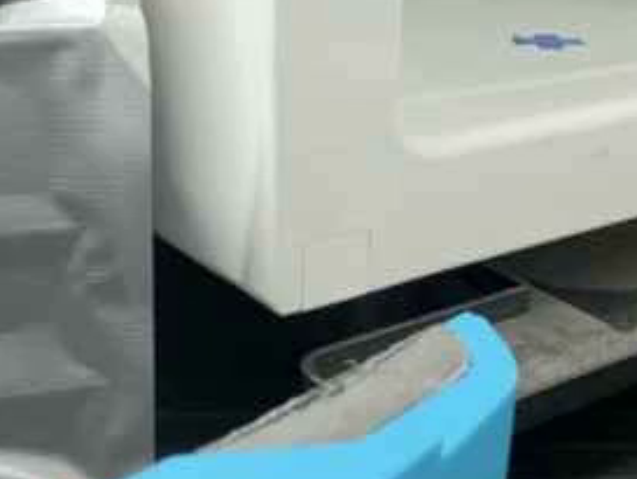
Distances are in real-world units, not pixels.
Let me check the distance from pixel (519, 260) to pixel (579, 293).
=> Approximately 21 mm
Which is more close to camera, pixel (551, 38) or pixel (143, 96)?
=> Pixel (143, 96)
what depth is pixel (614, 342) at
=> Approximately 265 mm
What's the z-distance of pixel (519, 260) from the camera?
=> Approximately 302 mm
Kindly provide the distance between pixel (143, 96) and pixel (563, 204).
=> Approximately 126 mm
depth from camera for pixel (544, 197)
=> Approximately 267 mm
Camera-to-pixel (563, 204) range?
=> Approximately 272 mm
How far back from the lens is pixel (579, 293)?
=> Approximately 290 mm
